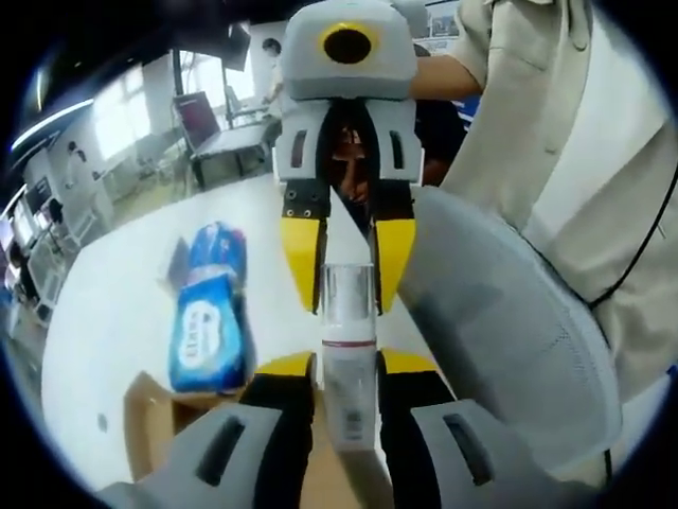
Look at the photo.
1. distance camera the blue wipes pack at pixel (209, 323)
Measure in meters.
~0.258 meters
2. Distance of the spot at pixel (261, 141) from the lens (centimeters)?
~66.2 centimeters
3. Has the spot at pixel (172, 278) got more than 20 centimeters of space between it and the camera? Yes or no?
yes
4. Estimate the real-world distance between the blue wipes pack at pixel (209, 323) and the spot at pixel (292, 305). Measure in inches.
~5.1 inches
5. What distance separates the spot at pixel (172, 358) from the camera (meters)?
~0.211 meters
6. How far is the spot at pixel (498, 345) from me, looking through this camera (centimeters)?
~22.1 centimeters
